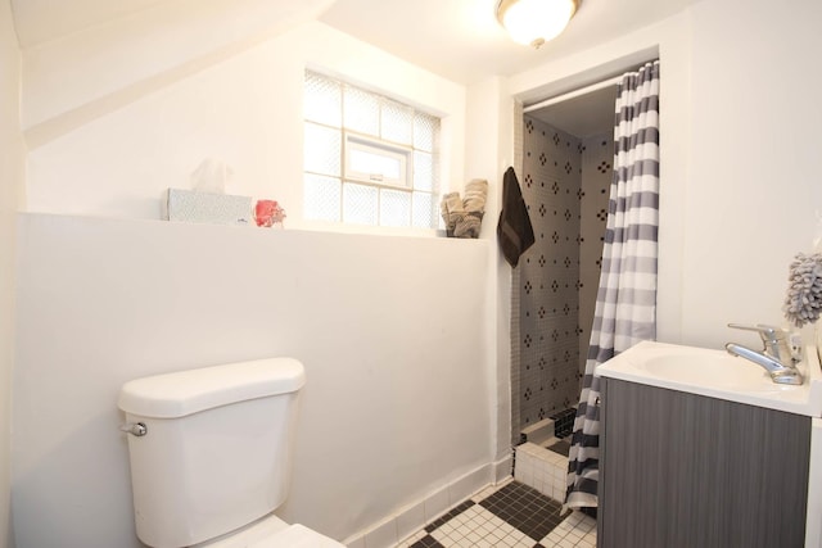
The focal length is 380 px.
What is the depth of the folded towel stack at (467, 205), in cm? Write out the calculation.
Endpoints: (472, 179), (472, 238)
Real size ≈ 29.8 cm
Size in the image = 238 - 179 = 59 px
Distance = focal length · real size / size in the image = 380 · 29.8 / 59 = 191.9 cm
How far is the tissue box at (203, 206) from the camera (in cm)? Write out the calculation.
Endpoints: (165, 204), (253, 209)
Real size ≈ 26.1 cm
Size in the image = √((253 - 165)² + (209 - 204)²) = 88 px
Distance = focal length · real size / size in the image = 380 · 26.1 / 88 = 112.7 cm
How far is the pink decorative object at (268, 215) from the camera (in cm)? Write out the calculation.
Endpoints: (254, 214), (286, 214)
Real size ≈ 10.5 cm
Size in the image = 286 - 254 = 32 px
Distance = focal length · real size / size in the image = 380 · 10.5 / 32 = 124.7 cm
